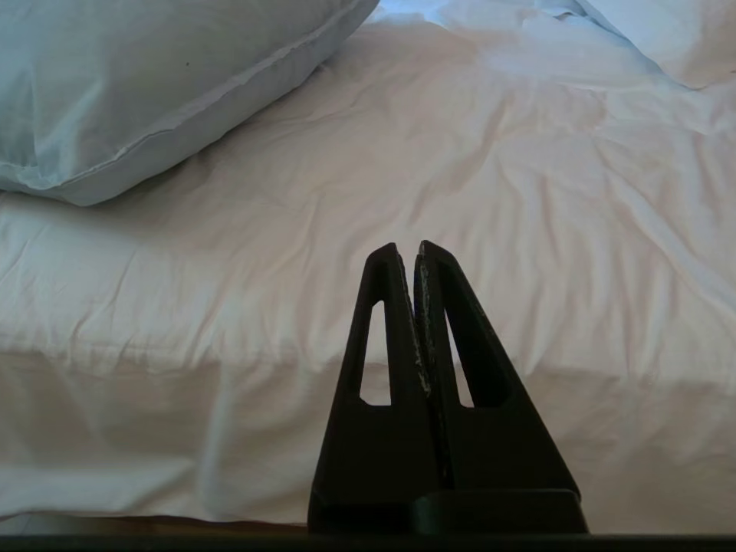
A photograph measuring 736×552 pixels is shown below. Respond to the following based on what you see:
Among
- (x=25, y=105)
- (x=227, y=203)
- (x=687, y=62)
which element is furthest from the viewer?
(x=687, y=62)

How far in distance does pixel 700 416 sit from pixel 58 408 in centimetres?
51.8

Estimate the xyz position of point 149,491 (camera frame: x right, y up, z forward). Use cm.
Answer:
(-21.4, -21.1, 48.2)

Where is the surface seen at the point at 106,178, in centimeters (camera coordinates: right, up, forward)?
(-18.7, 7.0, 35.5)

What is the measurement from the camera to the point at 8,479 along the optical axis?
51.3 centimetres

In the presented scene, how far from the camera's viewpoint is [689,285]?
36.3 centimetres

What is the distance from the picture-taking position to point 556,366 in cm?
34.3

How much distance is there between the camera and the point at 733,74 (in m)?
0.589

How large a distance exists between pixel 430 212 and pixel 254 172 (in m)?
0.180

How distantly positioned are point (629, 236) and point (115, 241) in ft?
1.403

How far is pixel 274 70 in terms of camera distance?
48.6 cm

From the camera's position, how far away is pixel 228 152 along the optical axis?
50.9 cm

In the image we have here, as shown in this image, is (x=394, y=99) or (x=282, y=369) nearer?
(x=282, y=369)

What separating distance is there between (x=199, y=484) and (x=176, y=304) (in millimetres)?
197

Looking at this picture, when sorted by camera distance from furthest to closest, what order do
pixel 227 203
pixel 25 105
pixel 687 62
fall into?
pixel 687 62, pixel 227 203, pixel 25 105

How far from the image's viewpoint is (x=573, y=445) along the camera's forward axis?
0.367m

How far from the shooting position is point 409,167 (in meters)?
0.475

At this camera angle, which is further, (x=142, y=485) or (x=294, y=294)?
(x=142, y=485)

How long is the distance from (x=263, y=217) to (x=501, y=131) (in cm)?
27.3

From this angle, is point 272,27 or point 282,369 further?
point 272,27

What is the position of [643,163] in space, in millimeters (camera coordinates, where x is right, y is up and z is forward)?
(265, 108, 466)

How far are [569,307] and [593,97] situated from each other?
1.137 feet

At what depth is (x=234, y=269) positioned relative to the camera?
395 mm
